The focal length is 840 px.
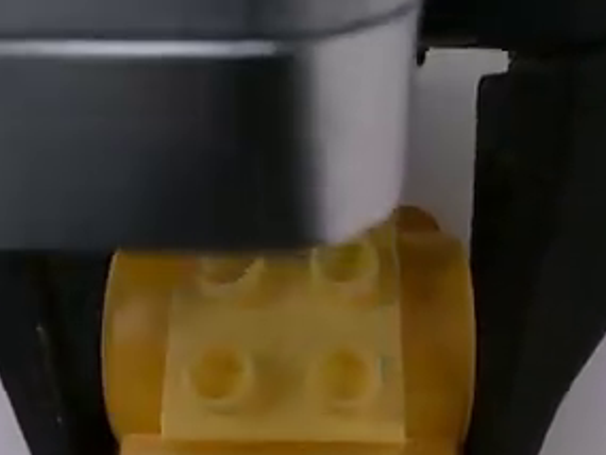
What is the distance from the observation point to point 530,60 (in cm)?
9.1

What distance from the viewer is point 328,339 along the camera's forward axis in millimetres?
102

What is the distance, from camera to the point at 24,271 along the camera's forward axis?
10.5 centimetres

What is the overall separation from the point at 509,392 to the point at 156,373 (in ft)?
0.150

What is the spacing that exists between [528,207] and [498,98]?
1.5cm

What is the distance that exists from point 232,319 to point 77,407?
3.2 centimetres

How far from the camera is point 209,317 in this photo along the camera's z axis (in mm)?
102

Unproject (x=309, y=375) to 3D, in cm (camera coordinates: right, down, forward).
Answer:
(0.1, 1.8, 10.0)

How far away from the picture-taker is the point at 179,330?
0.102 m

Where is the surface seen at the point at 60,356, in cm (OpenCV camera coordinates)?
(-3.4, 1.8, 11.3)

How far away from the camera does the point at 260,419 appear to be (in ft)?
0.319

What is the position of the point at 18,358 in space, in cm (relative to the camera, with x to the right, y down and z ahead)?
(-4.0, 1.8, 11.3)

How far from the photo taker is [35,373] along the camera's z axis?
4.48 inches

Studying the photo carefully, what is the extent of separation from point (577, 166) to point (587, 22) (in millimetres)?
16

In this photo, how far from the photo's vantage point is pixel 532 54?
3.53 inches

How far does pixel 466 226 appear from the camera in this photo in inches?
6.55
